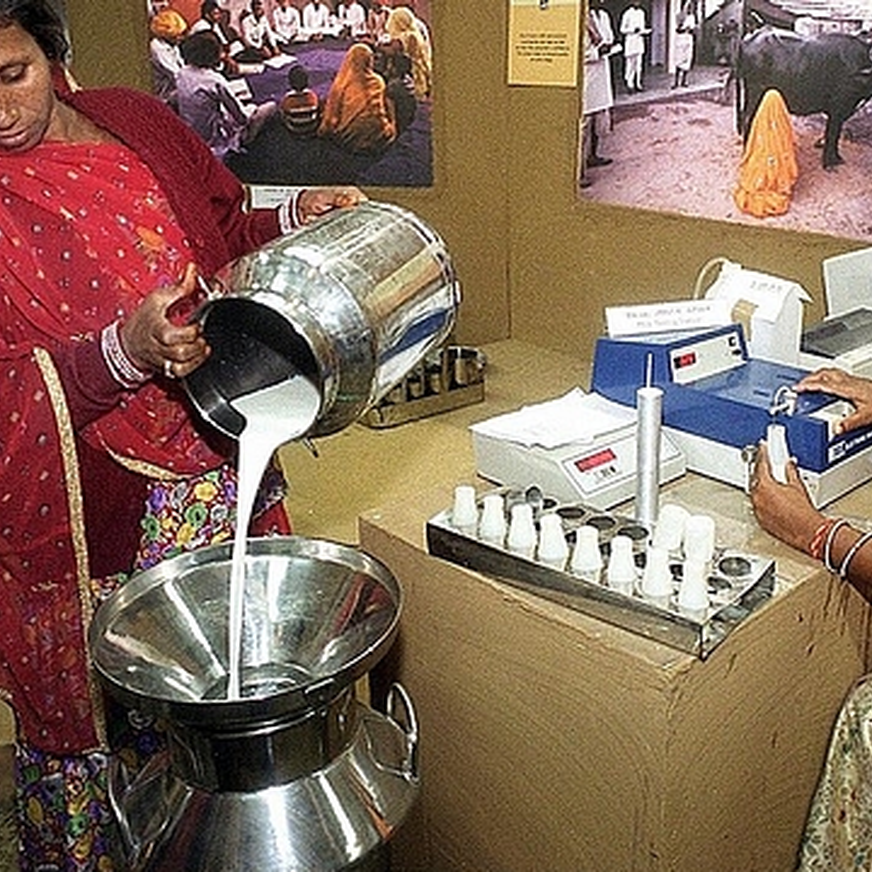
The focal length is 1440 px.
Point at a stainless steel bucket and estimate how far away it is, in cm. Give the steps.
Position in the image: (328, 313)
Edges: (185, 386), (446, 255)
Span in pixels = √((446 − 185)² + (386 − 255)²) = 292 px
Physical span ≈ 37.8 cm
Distance from the camera = focal length × physical span ÷ span in pixels = 1440 × 37.8 ÷ 292 = 186.4 cm
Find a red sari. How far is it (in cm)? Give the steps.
Position in the image: (37, 396)
Edges: (23, 737), (66, 98)
Span in pixels = √((66 − 23)² + (737 − 98)²) = 640 px
Physical span ≈ 87.6 cm
Distance from the camera = focal length × physical span ÷ span in pixels = 1440 × 87.6 ÷ 640 = 197.1 cm
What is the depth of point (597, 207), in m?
3.999
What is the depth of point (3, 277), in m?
1.892
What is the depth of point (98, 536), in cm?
205.4
